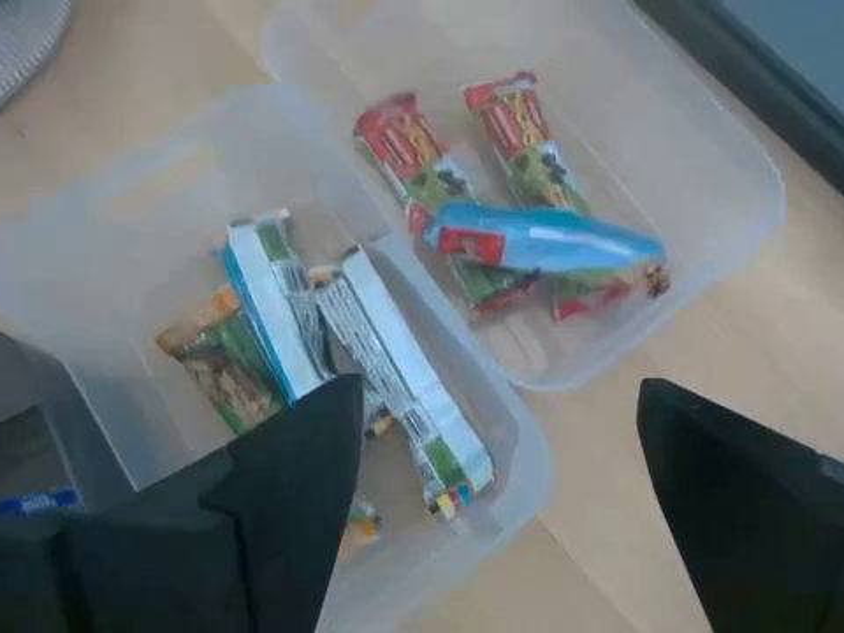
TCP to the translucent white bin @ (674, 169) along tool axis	22.4cm.
